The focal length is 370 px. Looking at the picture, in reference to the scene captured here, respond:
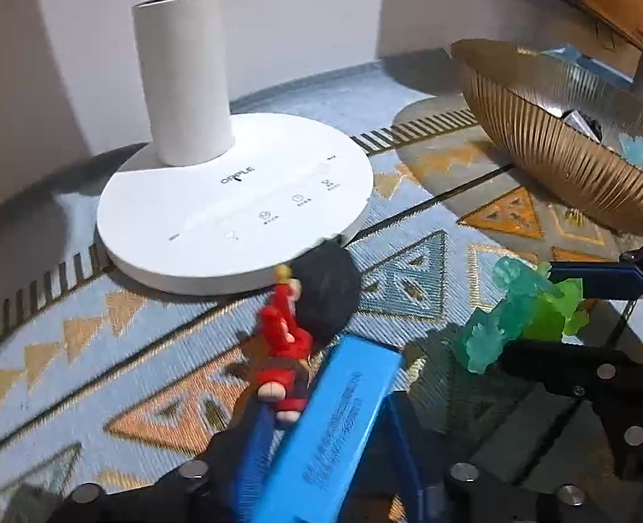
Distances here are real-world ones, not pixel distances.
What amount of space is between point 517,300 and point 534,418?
0.163 feet

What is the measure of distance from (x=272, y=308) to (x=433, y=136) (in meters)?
0.220

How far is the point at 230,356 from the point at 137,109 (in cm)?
20.1

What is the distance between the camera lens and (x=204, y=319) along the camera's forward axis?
0.149 meters

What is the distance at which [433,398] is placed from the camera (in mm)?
127

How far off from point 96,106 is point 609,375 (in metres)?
0.311

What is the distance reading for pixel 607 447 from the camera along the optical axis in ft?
0.347

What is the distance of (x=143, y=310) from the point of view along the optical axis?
151mm

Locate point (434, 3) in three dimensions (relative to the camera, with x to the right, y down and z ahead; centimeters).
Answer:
(11.8, -28.3, 31.4)

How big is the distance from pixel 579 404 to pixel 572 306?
4.3 centimetres

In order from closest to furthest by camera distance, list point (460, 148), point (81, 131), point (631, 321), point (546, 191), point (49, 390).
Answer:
1. point (49, 390)
2. point (631, 321)
3. point (81, 131)
4. point (546, 191)
5. point (460, 148)

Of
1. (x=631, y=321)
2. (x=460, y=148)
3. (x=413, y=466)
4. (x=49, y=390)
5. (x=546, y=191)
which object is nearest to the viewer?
(x=413, y=466)

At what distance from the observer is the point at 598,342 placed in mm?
143

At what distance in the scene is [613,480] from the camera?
95mm

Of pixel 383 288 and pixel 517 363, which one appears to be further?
pixel 383 288

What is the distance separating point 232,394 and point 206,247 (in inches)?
2.54

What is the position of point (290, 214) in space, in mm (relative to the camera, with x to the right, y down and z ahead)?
(-15, -22, 172)

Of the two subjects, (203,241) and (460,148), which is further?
(460,148)

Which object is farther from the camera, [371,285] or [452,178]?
[452,178]

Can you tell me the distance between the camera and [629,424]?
2.80 inches

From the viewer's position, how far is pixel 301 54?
0.281 m

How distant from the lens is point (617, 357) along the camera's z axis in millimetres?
90

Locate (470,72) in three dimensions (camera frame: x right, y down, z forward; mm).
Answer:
(92, -122, 198)
